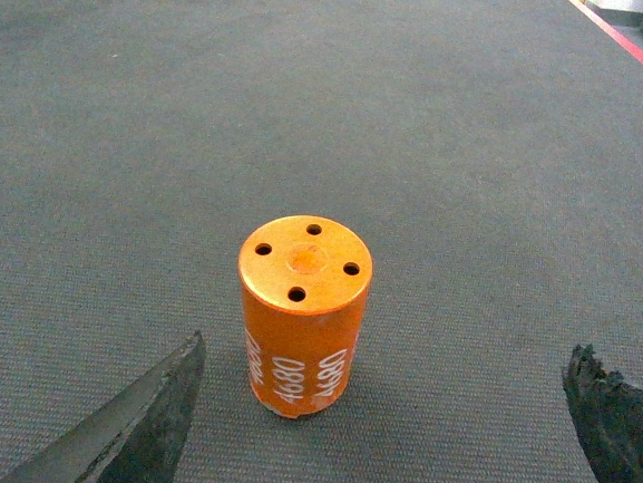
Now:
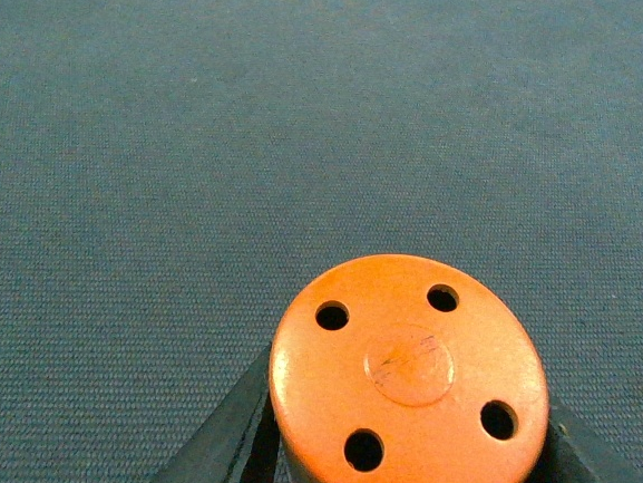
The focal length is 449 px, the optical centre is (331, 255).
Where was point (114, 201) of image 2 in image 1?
[181, 197]
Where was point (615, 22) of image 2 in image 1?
[563, 108]
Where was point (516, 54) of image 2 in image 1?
[481, 125]
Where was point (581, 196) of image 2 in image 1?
[508, 222]
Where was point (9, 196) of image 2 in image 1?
[112, 189]
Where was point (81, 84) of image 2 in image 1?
[160, 122]
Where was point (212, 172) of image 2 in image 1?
[249, 185]
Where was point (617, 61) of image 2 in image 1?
[558, 136]
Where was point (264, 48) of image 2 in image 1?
[292, 107]
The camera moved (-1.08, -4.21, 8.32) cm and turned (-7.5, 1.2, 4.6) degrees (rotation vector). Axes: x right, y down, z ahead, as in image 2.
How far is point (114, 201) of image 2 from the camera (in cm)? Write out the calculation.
Same point in image 1: (181, 197)
Lens distortion: small
Corrected for the turn = (181, 197) rotated by (7.5, -1.2, -4.6) degrees = (160, 148)
Shift in y = 148 − 201 = -53 px
Pixels from centre = 148 − 255 = -107 px
Depth = (focal length × move down − pixels from centre × move ahead) ÷ shift = (449 × (-4.21) − (-107) × 8.32) ÷ (-53) = (-1890.29 − (-890.24)) ÷ (-53) = -1000.05 ÷ (-53) = 18.9 cm
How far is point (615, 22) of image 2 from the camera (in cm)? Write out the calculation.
Same point in image 1: (563, 108)
Lens distortion: small
Corrected for the turn = (563, 108) rotated by (7.5, -1.2, -4.6) degrees = (548, 23)
Shift in x = 548 − 615 = -67 px
Pixels from centre = 548 − 331 = 217 px
Depth = (focal length × move right − pixels from centre × move ahead) ÷ shift = (449 × (-1.08) − 217 × 8.32) ÷ (-67) = (-484.92 − 1805.44) ÷ (-67) = -2290.36 ÷ (-67) = 34.2 cm
